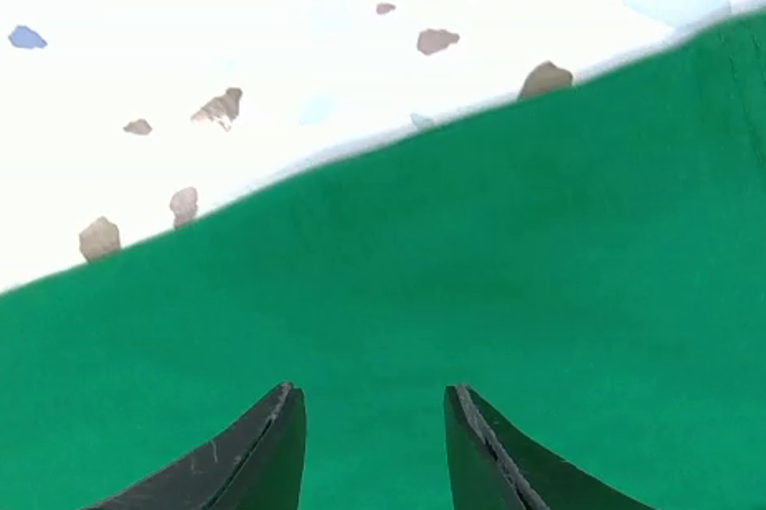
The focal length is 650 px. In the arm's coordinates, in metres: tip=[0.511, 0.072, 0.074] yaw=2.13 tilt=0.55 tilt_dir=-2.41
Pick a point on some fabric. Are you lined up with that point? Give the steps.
Fabric: pixel (619, 253)
Going straight down, the gripper lands at: (393, 317)
Error right in the picture ≈ 0.067 m
Error up in the picture ≈ 0.022 m
Picture right, in the arm's axes = (cos(yaw), sin(yaw)) = (cos(2.13), sin(2.13)) = (-0.531, 0.848)
Picture up, in the arm's axes = (-sin(yaw), cos(yaw)) = (-0.848, -0.531)
Move = error right × picture right + error up × picture up = 0.067 × (-0.531, 0.848) + 0.022 × (-0.848, -0.531) = (-0.054, 0.045) m
New position = tip + move = (0.511, 0.072) + (-0.054, 0.045) = (0.457, 0.117) m
Distance to move = √((-0.054)² + 0.045²) = 0.070 m
Lined up (within 0.02 m)? 0.070 ≥ 0.02, so no
